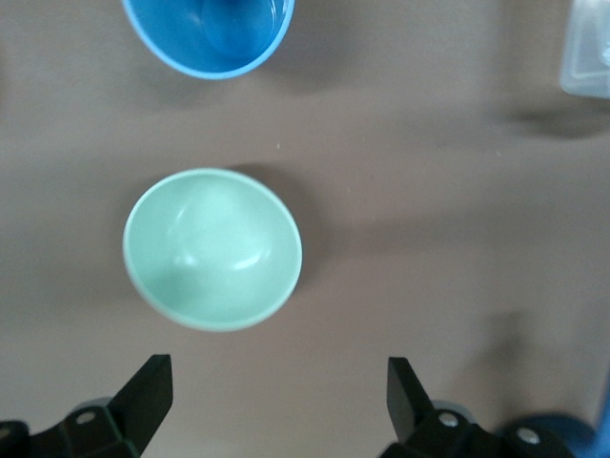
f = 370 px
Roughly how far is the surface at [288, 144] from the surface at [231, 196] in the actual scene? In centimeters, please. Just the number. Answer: 6.5
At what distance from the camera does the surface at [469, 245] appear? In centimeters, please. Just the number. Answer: 34.7
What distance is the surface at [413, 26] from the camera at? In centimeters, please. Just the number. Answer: 27.5
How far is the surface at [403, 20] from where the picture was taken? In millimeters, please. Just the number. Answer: 274
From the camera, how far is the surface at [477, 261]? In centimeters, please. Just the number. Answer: 35.4
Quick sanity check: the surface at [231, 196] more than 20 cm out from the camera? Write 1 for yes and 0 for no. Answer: 1
